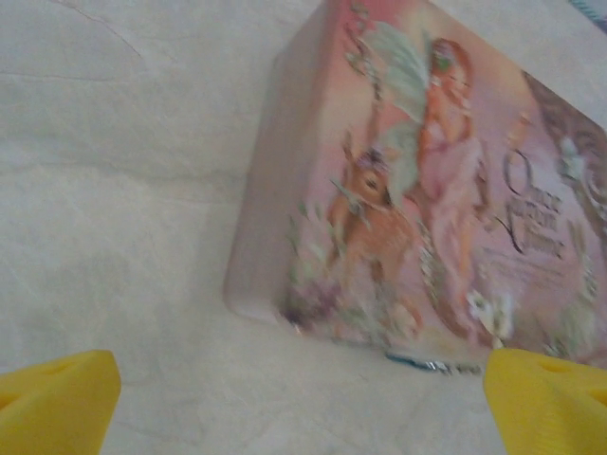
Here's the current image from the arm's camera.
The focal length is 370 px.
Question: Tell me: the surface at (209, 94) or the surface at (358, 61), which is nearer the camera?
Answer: the surface at (358, 61)

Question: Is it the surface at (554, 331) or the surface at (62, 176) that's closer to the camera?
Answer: the surface at (62, 176)

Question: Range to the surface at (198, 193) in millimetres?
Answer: around 211 millimeters

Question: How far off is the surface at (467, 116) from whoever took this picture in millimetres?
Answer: around 196 millimeters

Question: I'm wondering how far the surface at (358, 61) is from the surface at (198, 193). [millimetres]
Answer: around 110 millimeters

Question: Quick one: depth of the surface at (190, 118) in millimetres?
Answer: around 213 millimeters

